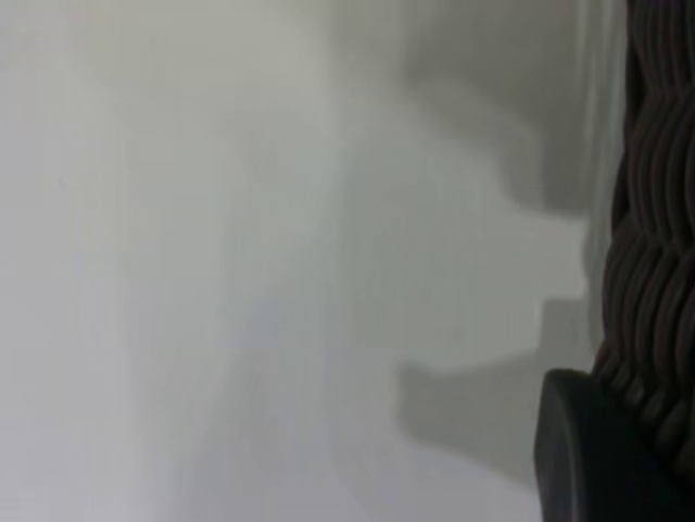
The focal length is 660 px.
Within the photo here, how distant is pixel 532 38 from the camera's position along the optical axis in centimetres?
18.7

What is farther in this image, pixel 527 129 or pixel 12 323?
pixel 12 323

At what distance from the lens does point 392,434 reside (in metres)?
0.22

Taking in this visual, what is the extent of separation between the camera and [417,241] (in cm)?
20.6

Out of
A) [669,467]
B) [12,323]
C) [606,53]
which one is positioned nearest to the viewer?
[669,467]

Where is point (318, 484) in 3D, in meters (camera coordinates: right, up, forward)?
(-0.012, -0.074, 0.231)

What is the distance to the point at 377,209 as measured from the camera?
0.688ft

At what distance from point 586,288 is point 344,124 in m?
0.09

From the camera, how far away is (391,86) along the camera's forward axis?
20.3cm

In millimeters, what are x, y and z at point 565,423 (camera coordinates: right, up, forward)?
(34, -25, 108)

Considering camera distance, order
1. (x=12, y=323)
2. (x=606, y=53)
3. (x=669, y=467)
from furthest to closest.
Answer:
(x=12, y=323)
(x=606, y=53)
(x=669, y=467)

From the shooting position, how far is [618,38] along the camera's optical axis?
17.9 centimetres

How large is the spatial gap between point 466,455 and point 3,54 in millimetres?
221

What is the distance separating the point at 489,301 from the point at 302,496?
0.10 meters

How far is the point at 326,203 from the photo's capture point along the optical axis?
8.49 inches

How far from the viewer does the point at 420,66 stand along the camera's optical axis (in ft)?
0.65

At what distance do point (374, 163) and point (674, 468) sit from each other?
0.440 feet

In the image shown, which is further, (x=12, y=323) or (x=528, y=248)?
(x=12, y=323)

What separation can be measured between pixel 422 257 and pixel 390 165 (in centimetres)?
3.0

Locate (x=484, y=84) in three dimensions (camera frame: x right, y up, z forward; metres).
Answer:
(0.037, 0.053, 0.193)

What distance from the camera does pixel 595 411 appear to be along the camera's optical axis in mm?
109

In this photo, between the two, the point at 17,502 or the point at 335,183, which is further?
the point at 17,502

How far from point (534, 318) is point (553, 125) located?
0.06 metres
